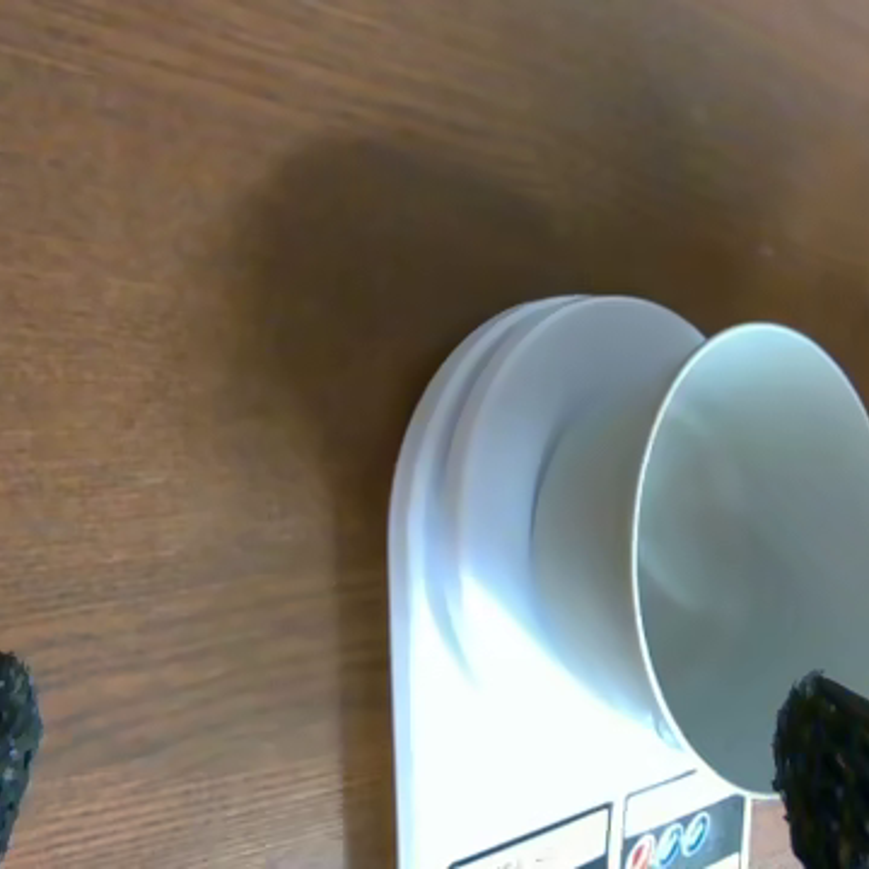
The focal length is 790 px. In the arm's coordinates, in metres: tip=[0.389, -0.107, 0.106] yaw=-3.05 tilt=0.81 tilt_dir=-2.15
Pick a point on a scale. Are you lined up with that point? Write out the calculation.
Scale: at (546, 783)
Going straight down, the gripper lands at: (154, 628)
Gap right in the image ≈ 0.112 m
Gap up in the image ≈ -0.048 m
Image right, in the arm's axes = (cos(yaw), sin(yaw)) = (cos(-3.05), sin(-3.05)) = (-0.996, -0.091)
Image up, in the arm's axes = (-sin(yaw), cos(yaw)) = (0.091, -0.996)
Move = gap right * image right + gap up * image up = 0.112 * (-0.996, -0.091) + (-0.048) * (0.091, -0.996) = (-0.116, 0.038) m
Target = tip + move = (0.389, -0.107) + (-0.116, 0.038) = (0.273, -0.069) m
Distance to move = sqrt((-0.116)^2 + 0.038^2) = 0.122 m
Lined up (within 0.02 m)? 0.122 >= 0.02, so no
